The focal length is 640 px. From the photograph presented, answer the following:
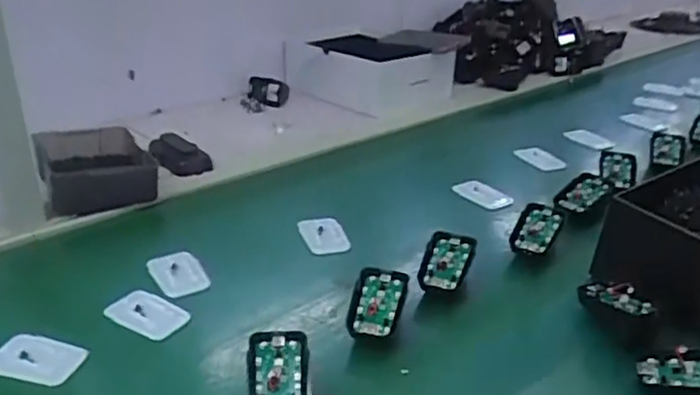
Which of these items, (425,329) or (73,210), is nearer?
(425,329)

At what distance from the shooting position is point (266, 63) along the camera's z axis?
110.7cm

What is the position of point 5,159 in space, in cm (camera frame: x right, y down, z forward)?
(-33.6, -3.7, 61.3)

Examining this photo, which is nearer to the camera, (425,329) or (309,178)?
(425,329)

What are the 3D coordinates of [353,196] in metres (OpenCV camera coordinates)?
(0.004, -0.002, 0.779)

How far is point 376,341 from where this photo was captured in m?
0.512

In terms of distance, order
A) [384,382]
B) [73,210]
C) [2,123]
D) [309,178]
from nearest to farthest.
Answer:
[384,382], [2,123], [73,210], [309,178]

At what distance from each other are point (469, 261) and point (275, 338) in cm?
22.0

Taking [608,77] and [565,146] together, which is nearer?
[565,146]

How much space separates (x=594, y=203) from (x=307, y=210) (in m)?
0.327

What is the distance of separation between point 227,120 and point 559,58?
0.732 m

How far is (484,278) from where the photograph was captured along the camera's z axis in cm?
60.2

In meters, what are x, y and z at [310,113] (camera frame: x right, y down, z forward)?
(-0.067, -0.144, 1.093)

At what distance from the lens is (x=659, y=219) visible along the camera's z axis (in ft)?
1.839

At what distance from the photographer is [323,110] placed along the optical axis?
1068 millimetres

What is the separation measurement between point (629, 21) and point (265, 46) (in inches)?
46.04

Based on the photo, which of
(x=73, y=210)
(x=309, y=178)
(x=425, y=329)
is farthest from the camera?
(x=309, y=178)

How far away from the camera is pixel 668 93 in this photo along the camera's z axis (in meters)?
1.254

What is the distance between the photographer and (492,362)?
0.540 meters

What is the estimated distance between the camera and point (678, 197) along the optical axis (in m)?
0.615

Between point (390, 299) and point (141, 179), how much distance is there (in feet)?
1.074

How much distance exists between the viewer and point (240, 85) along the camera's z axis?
1.104m

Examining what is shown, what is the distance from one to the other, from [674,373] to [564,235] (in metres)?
0.209
